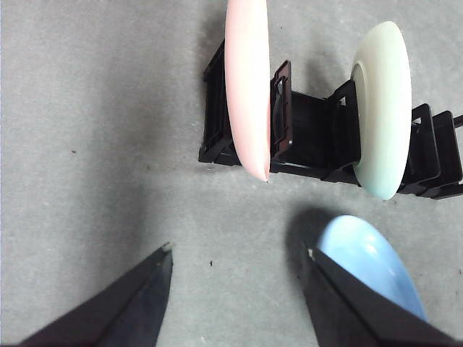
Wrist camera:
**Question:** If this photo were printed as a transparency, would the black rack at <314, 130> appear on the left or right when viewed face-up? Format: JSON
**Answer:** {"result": "right"}

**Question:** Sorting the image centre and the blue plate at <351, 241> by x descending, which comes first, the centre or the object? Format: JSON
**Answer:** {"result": "the object"}

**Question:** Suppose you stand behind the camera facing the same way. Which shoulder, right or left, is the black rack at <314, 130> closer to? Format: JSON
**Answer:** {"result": "right"}

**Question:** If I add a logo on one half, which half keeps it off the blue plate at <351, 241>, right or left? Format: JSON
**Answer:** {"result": "left"}

